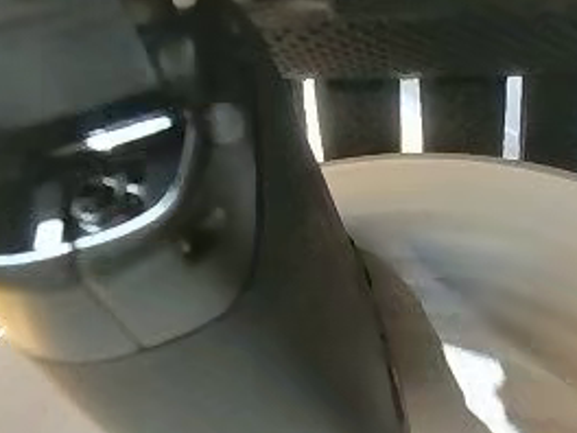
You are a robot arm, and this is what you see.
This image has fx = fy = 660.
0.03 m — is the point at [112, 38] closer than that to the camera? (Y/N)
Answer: N.
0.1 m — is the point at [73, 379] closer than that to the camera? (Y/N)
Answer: Y.
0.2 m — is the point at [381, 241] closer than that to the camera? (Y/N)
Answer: Y.
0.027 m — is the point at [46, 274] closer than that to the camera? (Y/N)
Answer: N.
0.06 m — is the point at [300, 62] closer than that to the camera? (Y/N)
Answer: N.
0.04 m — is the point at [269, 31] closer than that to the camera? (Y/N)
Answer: N.
